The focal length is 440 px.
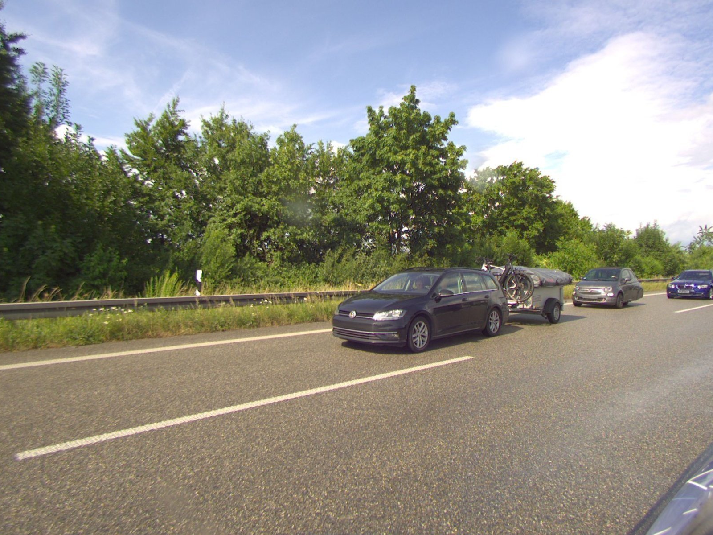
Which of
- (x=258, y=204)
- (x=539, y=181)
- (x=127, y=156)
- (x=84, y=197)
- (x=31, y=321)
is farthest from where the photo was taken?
(x=539, y=181)

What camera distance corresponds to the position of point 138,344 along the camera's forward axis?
8.11 m

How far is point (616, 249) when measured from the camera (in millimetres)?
35370

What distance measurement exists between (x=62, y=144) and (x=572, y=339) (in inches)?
546

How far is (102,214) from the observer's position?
38.3 feet

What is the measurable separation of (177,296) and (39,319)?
2998 mm

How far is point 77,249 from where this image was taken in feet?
36.9

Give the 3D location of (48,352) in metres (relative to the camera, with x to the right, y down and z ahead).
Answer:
(-5.16, 1.37, 7.32)

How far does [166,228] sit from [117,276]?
784 centimetres

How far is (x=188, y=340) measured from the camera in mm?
8484

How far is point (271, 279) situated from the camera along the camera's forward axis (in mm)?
15222

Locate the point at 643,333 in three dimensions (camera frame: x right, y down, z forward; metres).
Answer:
(6.19, 1.37, 9.72)

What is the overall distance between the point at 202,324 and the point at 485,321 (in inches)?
241

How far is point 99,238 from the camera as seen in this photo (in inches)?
453

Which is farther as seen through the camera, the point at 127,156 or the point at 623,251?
the point at 623,251

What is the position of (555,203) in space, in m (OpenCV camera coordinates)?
(17.81, -5.53, 39.99)

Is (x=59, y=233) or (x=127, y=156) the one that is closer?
(x=59, y=233)

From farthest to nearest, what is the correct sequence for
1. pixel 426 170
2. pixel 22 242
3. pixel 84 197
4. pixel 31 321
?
pixel 426 170 → pixel 84 197 → pixel 22 242 → pixel 31 321

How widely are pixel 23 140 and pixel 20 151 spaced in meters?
0.57

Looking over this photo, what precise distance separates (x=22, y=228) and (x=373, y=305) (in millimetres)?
8894

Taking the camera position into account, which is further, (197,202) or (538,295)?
(197,202)

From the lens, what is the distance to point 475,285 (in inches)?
380

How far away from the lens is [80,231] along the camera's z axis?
1133cm
